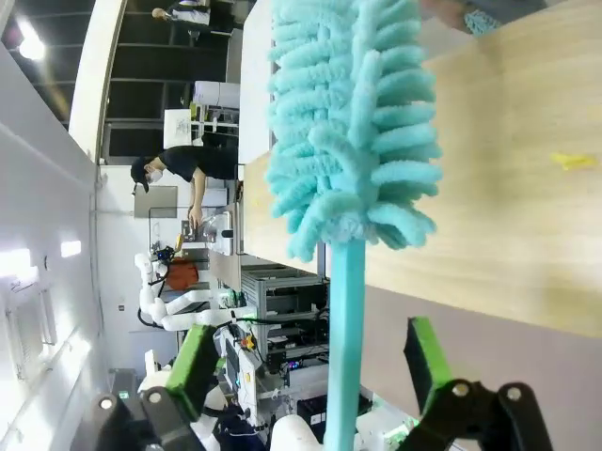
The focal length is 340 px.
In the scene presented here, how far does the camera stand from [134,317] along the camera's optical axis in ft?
18.447

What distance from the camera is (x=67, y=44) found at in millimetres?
4108

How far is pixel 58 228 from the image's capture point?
11.048ft

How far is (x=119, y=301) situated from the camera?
5.511 m

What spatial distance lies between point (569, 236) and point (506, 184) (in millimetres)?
55

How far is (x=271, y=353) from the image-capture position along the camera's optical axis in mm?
2387

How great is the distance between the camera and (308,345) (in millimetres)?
2531

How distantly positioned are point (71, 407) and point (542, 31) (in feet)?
14.642

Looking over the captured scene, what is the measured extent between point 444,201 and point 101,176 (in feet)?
20.872

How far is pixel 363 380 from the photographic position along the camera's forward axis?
0.920 metres

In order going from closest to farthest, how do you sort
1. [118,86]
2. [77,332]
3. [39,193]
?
[39,193], [77,332], [118,86]

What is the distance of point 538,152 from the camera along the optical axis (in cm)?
16.7

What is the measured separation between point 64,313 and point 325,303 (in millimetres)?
3162

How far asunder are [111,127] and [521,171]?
253.05 inches

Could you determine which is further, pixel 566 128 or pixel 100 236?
pixel 100 236

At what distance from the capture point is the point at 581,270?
0.471ft

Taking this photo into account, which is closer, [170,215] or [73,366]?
[73,366]

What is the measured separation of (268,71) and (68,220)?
3683 mm

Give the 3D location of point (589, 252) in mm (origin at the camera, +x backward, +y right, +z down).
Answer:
(-139, 158, 11)

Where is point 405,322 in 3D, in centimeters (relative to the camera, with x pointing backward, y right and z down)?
(-76.4, 24.7, 21.4)

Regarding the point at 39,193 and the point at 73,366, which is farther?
the point at 73,366

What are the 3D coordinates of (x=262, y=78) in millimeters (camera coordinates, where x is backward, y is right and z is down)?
(-1671, -203, -815)

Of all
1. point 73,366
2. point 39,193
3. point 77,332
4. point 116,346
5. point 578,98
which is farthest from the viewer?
point 116,346
